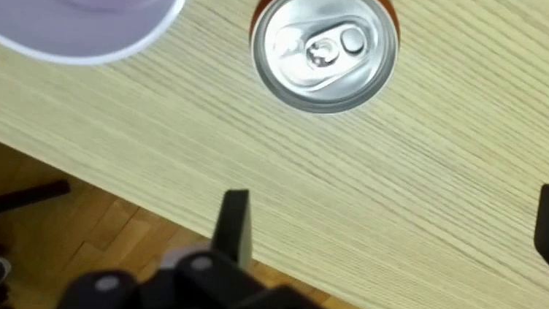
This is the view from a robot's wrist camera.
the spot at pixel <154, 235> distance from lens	1.42 m
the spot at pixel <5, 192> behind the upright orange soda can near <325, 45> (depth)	1.18 m
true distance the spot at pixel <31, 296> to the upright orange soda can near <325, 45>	1.66 m
